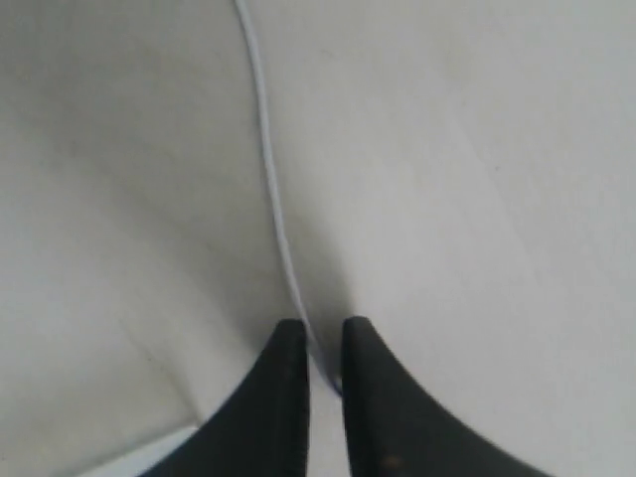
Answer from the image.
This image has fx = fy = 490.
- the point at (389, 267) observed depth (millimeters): 128
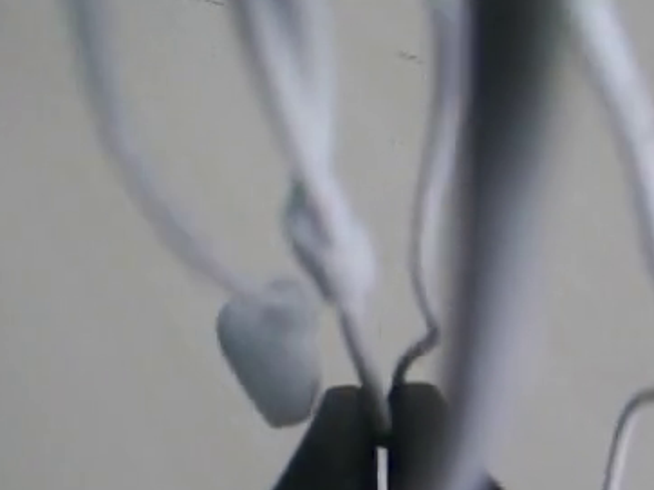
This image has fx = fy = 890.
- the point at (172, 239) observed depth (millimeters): 417
